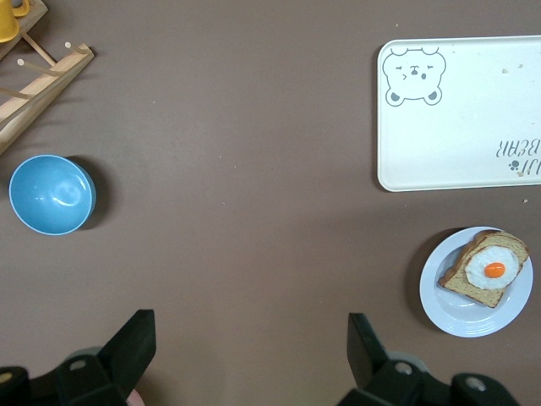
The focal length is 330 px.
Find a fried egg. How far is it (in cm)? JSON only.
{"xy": [493, 268], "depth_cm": 58.9}
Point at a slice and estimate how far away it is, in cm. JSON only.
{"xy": [455, 281], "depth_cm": 60.1}
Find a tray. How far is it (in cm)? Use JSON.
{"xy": [459, 99], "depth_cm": 59.4}
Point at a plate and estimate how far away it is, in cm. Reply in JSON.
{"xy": [462, 317], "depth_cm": 63.4}
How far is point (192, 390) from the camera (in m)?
0.657
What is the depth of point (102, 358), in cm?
11.6
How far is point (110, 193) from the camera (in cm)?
59.4
